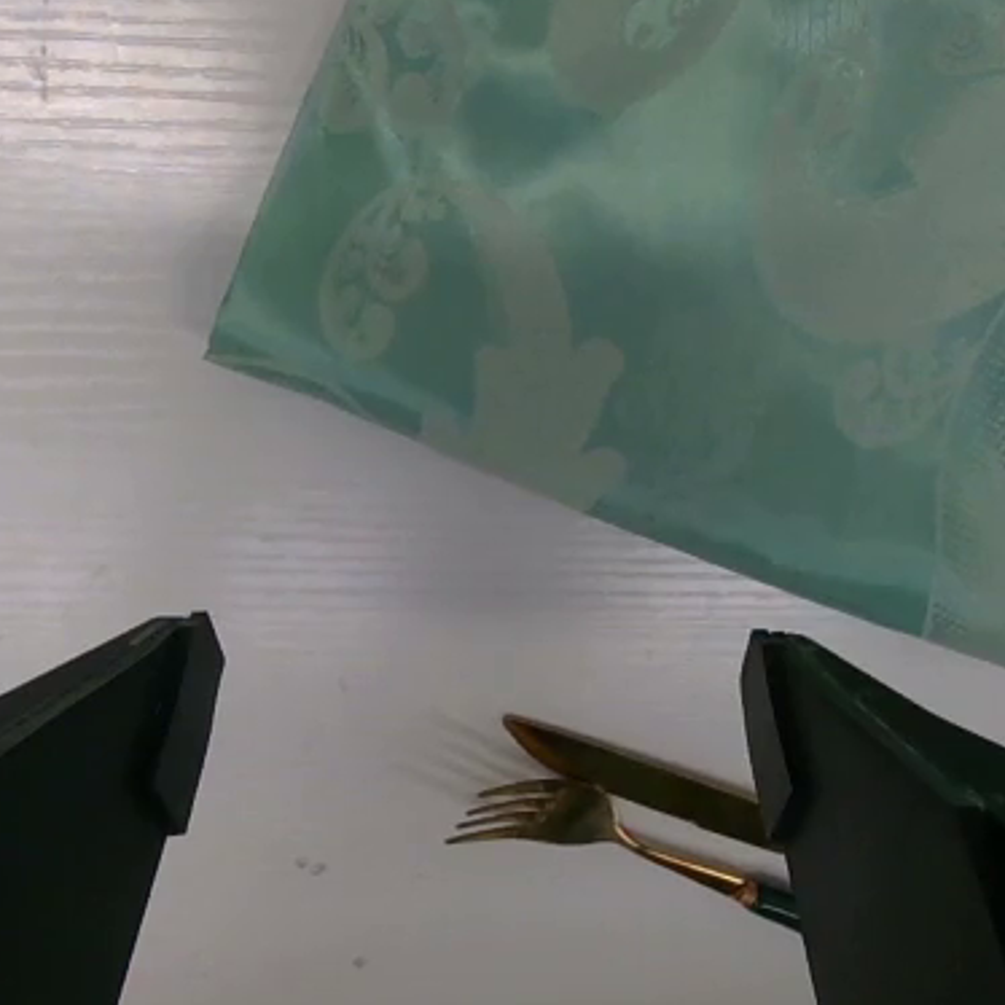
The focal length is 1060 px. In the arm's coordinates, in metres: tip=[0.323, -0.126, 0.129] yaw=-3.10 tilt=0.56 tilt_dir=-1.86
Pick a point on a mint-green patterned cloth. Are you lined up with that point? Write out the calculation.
Mint-green patterned cloth: at (888, 240)
Spot straight below the gripper: (401, 440)
Gap right in the image ≈ 0.116 m
Gap up in the image ≈ 0.045 m
Image right, in the arm's axes = (cos(yaw), sin(yaw)) = (cos(-3.10), sin(-3.10)) = (-0.999, -0.042)
Image up, in the arm's axes = (-sin(yaw), cos(yaw)) = (0.042, -0.999)
Move = gap right × image right + gap up × image up = 0.116 × (-0.999, -0.042) + 0.045 × (0.042, -0.999) = (-0.114, -0.050) m
Goal = tip + move = (0.323, -0.126) + (-0.114, -0.050) = (0.209, -0.176) m
Length of the move = √((-0.114)² + (-0.050)²) = 0.124 m
Lined up (within 0.02 m)? 0.124 ≥ 0.02, so no
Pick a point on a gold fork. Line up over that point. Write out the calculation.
Gold fork: at (565, 815)
Spot straight below the gripper: (401, 440)
Gap right in the image ≈ 0.045 m
Gap up in the image ≈ -0.119 m
Image right, in the arm's axes = (cos(yaw), sin(yaw)) = (cos(-3.10), sin(-3.10)) = (-0.999, -0.042)
Image up, in the arm's axes = (-sin(yaw), cos(yaw)) = (0.042, -0.999)
Move = gap right × image right + gap up × image up = 0.045 × (-0.999, -0.042) + (-0.119) × (0.042, -0.999) = (-0.050, 0.117) m
Goal = tip + move = (0.323, -0.126) + (-0.050, 0.117) = (0.273, -0.009) m
Length of the move = √((-0.050)² + 0.117²) = 0.127 m
Lined up already (within 0.02 m)? 0.127 ≥ 0.02, so no
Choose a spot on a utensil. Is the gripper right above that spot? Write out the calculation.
Utensil: at (638, 777)
Spot straight below the gripper: (401, 440)
Gap right in the image ≈ 0.067 m
Gap up in the image ≈ -0.108 m
Image right, in the arm's axes = (cos(yaw), sin(yaw)) = (cos(-3.10), sin(-3.10)) = (-0.999, -0.042)
Image up, in the arm's axes = (-sin(yaw), cos(yaw)) = (0.042, -0.999)
Move = gap right × image right + gap up × image up = 0.067 × (-0.999, -0.042) + (-0.108) × (0.042, -0.999) = (-0.071, 0.105) m
Goal = tip + move = (0.323, -0.126) + (-0.071, 0.105) = (0.252, -0.021) m
Length of the move = √((-0.071)² + 0.105²) = 0.127 m
Lined up (within 0.02 m)? 0.127 ≥ 0.02, so no
